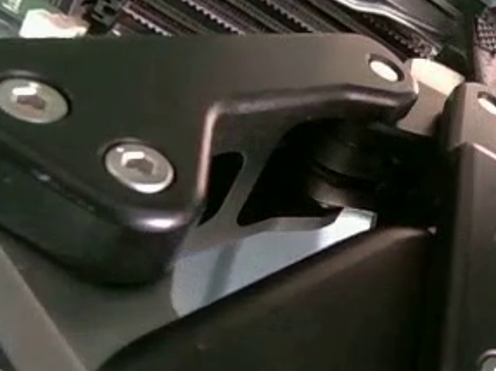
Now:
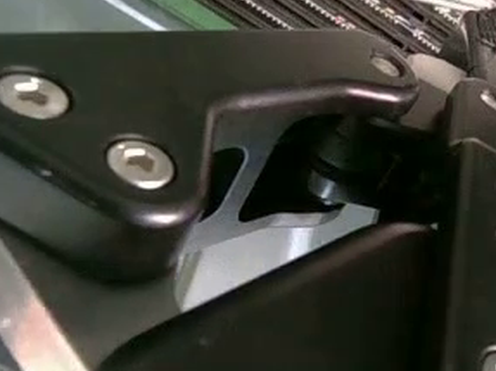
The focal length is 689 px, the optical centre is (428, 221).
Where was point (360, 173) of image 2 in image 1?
moved
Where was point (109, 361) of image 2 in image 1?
on the gripper
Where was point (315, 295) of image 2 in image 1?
on the gripper
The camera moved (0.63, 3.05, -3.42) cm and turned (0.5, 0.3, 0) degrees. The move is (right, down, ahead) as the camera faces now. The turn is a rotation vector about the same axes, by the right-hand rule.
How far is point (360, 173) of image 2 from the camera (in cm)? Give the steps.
Same point in image 1: it moved, so can't triangulate
Depth ≈ 12.1 cm
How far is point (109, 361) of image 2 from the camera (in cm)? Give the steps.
Same point in image 1: it moves with the camera, so can't triangulate
Depth ≈ 6.3 cm
